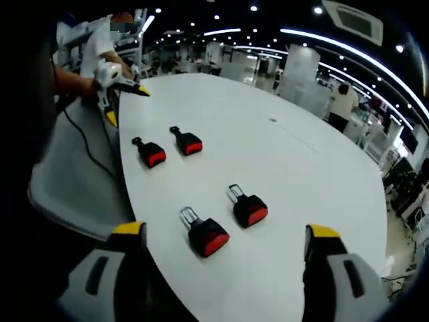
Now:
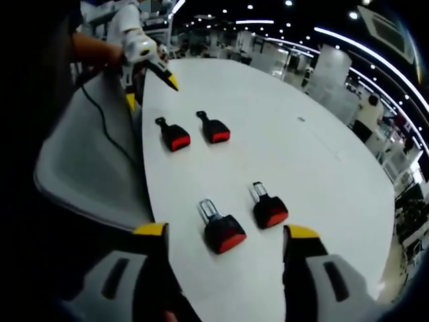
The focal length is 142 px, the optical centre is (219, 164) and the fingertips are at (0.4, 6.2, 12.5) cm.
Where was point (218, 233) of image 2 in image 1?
[201, 237]
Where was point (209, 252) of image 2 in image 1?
[196, 256]
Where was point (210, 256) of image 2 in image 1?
[198, 260]
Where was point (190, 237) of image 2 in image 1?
[176, 244]
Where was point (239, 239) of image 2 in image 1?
[223, 240]
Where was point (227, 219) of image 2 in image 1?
[208, 223]
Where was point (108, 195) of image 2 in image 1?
[94, 213]
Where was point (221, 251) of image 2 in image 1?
[207, 254]
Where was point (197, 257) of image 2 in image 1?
[186, 263]
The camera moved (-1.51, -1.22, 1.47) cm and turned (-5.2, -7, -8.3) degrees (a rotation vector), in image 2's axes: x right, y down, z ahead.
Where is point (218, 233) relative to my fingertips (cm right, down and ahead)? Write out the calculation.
Same point in image 1: (201, 237)
Lens distortion: small
With the camera's turn undone = (201, 237) rotated by (5.2, 7, 8.3) degrees = (210, 219)
Shift in y = 219 - 233 = -14 px
Pixels from centre = 219 - 164 = 55 px
Depth = (focal length × move down - pixels from centre × move ahead) / shift = (142 × (-1.22) - 55 × 1.47) / (-14) = (-173.24 - 80.85) / (-14) = -254.09 / (-14) = 18.1 cm
Right of the camera ≈ -0.1 cm
Down from the camera ≈ 9.6 cm
From the fingertips = (right, down, depth) - fingertips = (-0.1, 9.6, 18.1) - (0.4, 6.2, 12.5) = (-0.5, 3.4, 5.6) cm
Between the fingers? no
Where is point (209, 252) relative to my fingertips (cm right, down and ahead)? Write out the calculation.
Same point in image 1: (196, 256)
Lens distortion: too large to triangulate
Depth by eye ≈ 18.1 cm
Right of the camera ≈ -1.4 cm
Down from the camera ≈ 13.1 cm
From the fingertips = (right, down, depth) - fingertips = (-1.4, 13.1, 18.1) - (0.4, 6.2, 12.5) = (-1.8, 6.9, 5.6) cm
Between the fingers? no
